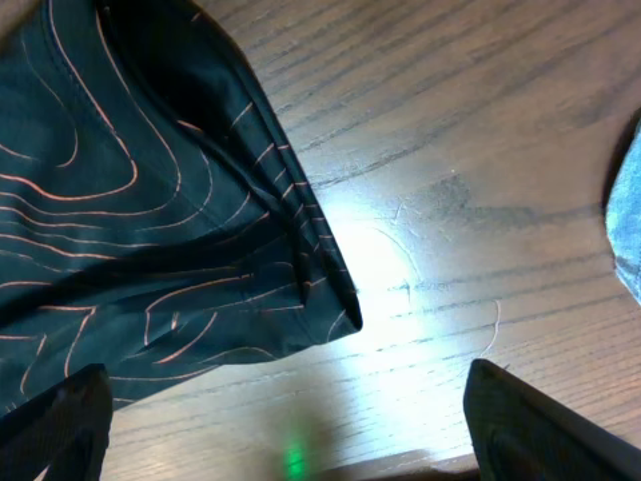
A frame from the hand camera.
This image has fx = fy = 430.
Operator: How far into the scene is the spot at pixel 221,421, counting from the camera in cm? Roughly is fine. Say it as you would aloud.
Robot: Twenty-three centimetres
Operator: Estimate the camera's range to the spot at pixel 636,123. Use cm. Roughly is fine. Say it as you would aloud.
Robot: Sixteen centimetres
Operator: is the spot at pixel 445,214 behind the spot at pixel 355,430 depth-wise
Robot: No
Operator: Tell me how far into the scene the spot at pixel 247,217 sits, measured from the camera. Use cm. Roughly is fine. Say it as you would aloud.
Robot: Sixteen centimetres
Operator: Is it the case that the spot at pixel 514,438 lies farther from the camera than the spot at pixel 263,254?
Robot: No
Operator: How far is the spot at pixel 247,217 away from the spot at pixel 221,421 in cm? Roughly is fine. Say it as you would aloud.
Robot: Thirteen centimetres
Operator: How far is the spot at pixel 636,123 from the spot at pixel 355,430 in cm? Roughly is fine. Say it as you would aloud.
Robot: Nineteen centimetres
